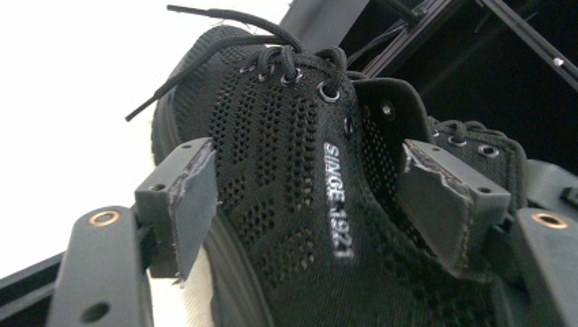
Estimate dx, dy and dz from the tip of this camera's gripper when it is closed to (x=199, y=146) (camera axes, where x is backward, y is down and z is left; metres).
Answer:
(0.008, -0.001, 0.035)

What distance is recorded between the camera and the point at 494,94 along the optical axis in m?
1.048

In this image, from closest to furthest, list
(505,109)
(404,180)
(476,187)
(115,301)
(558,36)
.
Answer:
(115,301)
(476,187)
(404,180)
(558,36)
(505,109)

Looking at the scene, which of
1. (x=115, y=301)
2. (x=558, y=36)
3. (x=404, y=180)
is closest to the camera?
(x=115, y=301)

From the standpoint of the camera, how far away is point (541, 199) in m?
0.148

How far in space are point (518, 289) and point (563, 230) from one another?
0.051 feet

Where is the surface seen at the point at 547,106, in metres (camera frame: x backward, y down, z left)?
(-0.968, -0.188, -0.851)

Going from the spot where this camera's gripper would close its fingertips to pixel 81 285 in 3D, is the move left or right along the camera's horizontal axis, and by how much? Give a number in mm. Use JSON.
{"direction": "left", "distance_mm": 42}

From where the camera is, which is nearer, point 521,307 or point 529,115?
point 521,307

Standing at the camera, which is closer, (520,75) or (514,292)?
(514,292)

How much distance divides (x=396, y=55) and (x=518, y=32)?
391 mm

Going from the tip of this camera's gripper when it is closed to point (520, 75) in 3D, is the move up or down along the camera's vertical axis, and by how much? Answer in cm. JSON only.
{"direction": "up", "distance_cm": 29.4}

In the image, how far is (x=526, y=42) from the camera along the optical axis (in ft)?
3.074

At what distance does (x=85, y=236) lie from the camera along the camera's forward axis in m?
0.064

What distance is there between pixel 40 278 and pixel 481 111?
50.84 inches

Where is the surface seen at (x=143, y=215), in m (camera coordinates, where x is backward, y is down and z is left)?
(-0.073, 0.013, 0.036)

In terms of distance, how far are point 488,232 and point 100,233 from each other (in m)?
0.091

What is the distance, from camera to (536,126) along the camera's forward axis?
39.24 inches

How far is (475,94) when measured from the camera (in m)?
1.083

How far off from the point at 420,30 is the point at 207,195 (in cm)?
126.2

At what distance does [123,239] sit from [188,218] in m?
0.020

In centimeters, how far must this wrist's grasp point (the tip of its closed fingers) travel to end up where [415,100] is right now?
5.0

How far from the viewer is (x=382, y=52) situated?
1227 mm

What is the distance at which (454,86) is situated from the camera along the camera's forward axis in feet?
3.655

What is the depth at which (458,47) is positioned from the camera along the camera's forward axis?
108.9 cm

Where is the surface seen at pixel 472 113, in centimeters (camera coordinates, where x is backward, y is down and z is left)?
(-110.3, -18.8, -68.7)

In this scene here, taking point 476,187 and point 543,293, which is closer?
point 543,293
